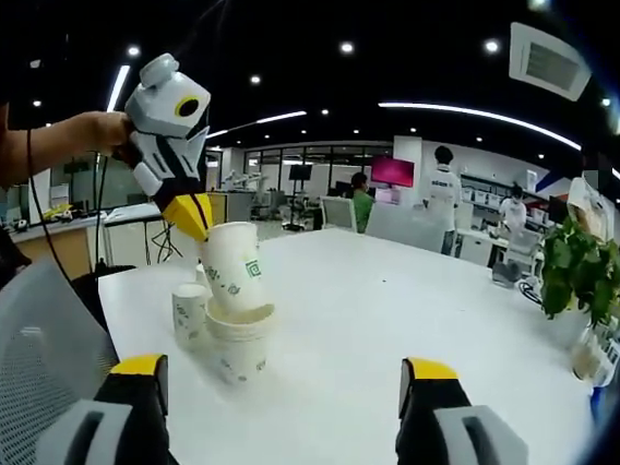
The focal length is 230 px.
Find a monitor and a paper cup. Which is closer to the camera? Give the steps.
Monitor: pixel (389, 170), depth ≈ 276.6 cm
Paper cup: pixel (229, 251), depth ≈ 21.1 cm
Comparison: 21.1 < 276.6
Closer to the camera: paper cup
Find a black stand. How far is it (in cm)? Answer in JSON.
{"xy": [293, 225], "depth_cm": 492.2}
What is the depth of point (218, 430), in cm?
17.4
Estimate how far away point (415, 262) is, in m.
0.799
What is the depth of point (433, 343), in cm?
32.1
